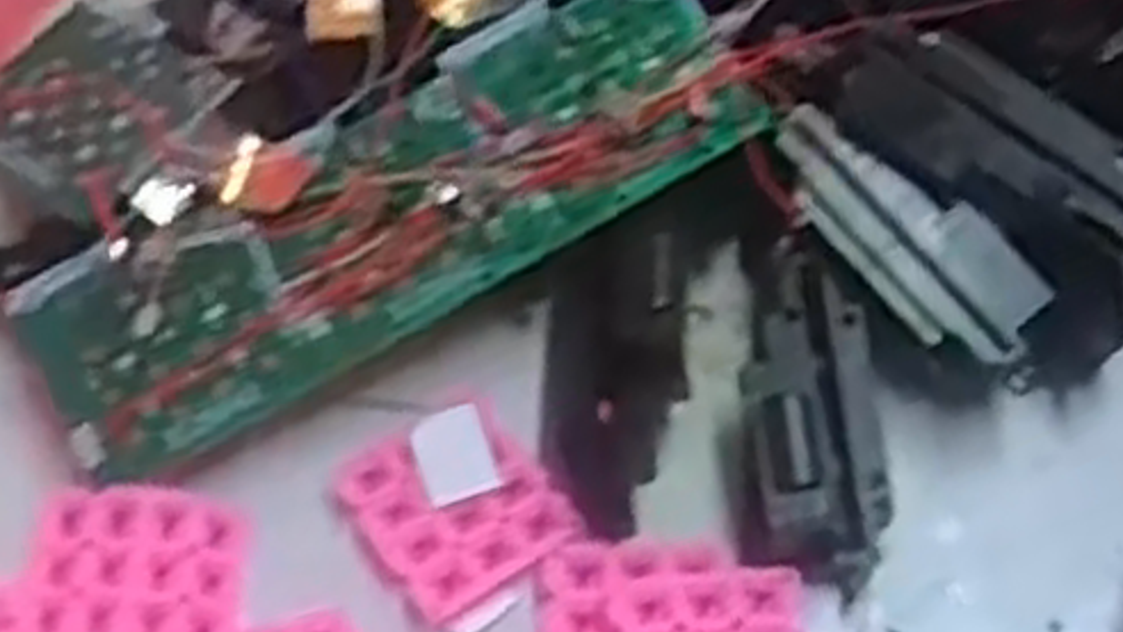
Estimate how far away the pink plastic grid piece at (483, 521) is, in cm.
47.1
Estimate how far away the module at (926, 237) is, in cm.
47.5
